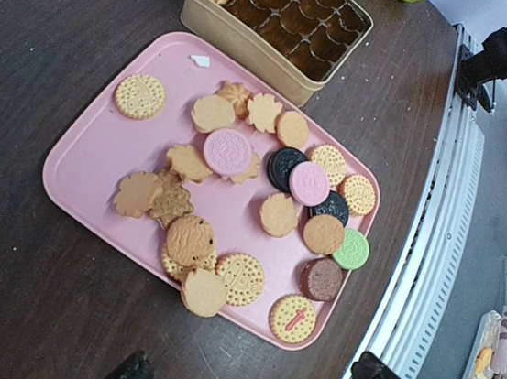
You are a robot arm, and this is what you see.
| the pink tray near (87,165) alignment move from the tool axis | Left: 15 centimetres, then up: 2 centimetres |
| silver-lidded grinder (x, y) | Not in the image |
